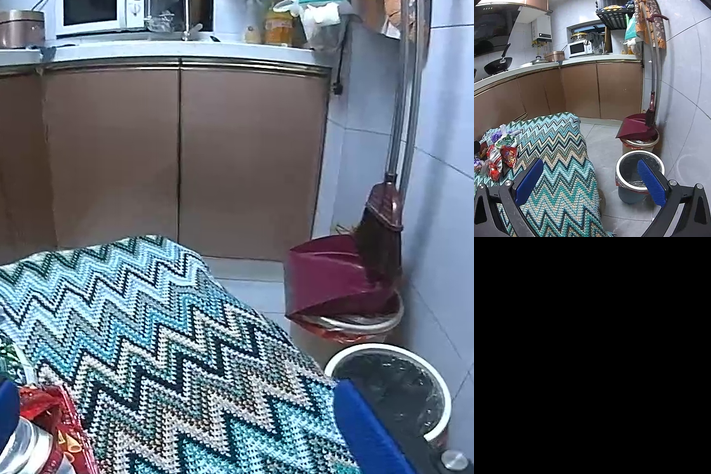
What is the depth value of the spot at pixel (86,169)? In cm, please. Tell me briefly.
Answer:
Roughly 118.9 cm.
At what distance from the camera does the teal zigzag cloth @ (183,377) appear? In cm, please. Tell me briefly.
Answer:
32.9 cm, roughly.
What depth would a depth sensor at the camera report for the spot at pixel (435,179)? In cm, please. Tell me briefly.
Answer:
Looks like 77.8 cm.
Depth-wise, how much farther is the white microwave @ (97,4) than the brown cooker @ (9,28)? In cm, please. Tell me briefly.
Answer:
by 23.3 cm
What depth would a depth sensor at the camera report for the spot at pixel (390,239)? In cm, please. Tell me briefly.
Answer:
Looks like 71.2 cm.
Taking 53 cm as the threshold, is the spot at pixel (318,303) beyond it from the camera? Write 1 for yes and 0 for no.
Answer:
1
